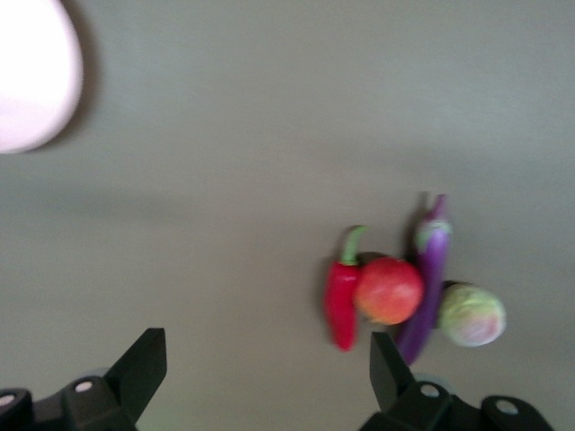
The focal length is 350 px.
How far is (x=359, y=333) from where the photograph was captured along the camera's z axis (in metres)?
0.485

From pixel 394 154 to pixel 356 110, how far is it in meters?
0.070

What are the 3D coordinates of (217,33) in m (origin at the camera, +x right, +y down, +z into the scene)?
(-0.076, -0.195, 0.363)

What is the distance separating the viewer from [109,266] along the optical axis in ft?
1.432

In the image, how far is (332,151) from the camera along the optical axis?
1.334 feet

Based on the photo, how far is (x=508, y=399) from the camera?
3.83 inches

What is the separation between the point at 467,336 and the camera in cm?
42.0

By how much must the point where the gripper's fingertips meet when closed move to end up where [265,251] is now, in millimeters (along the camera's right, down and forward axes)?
(-21, -21, 277)

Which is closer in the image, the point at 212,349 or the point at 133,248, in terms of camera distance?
the point at 133,248

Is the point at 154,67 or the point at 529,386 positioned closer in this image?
the point at 154,67

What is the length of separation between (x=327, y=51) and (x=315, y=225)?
199 millimetres

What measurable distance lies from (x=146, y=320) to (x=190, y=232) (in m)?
0.141

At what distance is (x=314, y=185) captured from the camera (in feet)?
1.372

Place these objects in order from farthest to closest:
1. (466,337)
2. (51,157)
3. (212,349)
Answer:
1. (212,349)
2. (466,337)
3. (51,157)

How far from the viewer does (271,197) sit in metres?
0.420

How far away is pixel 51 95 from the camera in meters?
0.365

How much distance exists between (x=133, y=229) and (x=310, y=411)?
0.368 m

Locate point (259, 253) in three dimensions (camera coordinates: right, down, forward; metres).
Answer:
(-0.039, 0.043, 0.441)

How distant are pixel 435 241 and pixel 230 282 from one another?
0.257 m

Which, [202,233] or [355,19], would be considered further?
[202,233]

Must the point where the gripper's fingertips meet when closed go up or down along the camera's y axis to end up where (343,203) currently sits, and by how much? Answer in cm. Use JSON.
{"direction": "up", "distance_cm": 8.2}

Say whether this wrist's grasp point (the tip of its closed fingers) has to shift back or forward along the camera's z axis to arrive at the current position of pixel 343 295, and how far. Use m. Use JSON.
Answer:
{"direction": "forward", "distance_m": 0.255}

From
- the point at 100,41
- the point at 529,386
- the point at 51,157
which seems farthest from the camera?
the point at 529,386

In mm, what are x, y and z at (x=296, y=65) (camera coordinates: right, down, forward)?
(6, -167, 377)

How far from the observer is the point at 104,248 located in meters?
0.429

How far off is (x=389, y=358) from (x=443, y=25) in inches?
14.95

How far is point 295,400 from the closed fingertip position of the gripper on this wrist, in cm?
40.6
